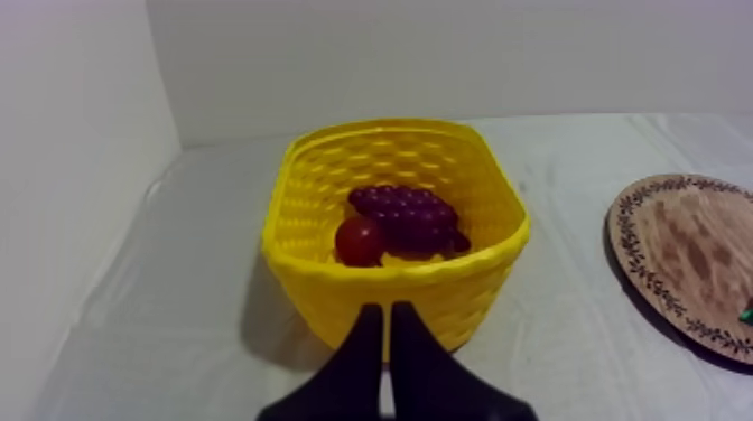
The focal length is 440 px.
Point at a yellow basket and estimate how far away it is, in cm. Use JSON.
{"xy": [336, 293], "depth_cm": 25.9}
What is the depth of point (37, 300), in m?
0.320
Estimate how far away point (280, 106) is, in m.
0.658
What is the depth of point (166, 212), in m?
0.538
